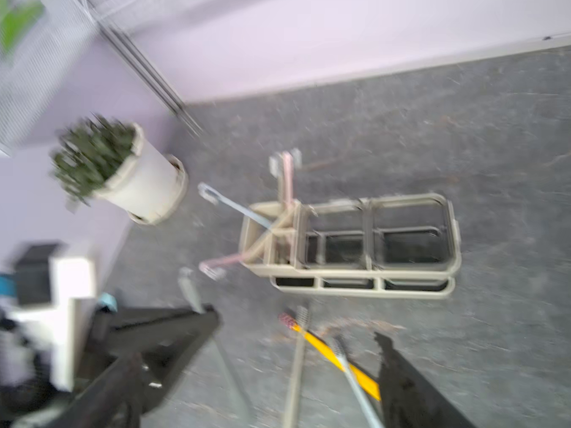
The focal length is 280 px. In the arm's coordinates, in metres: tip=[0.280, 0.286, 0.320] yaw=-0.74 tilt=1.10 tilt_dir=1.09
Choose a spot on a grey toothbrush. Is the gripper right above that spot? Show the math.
Grey toothbrush: at (373, 420)
Where the gripper would land: (383, 395)
Offset right in the picture ≈ -0.015 m
Offset up in the picture ≈ -0.022 m
Picture right, in the arm's axes = (cos(yaw), sin(yaw)) = (cos(-0.74), sin(-0.74)) = (0.738, -0.674)
Picture up, in the arm's axes = (-sin(yaw), cos(yaw)) = (0.674, 0.738)
Move = offset right × picture right + offset up × picture up = -0.015 × (0.738, -0.674) + (-0.022) × (0.674, 0.738) = (-0.026, -0.006) m
Goal = tip + move = (0.280, 0.286) + (-0.026, -0.006) = (0.254, 0.280) m
Length of the move = √((-0.026)² + (-0.006)²) = 0.027 m
Lined up (within 0.02 m)? 0.027 ≥ 0.02, so no
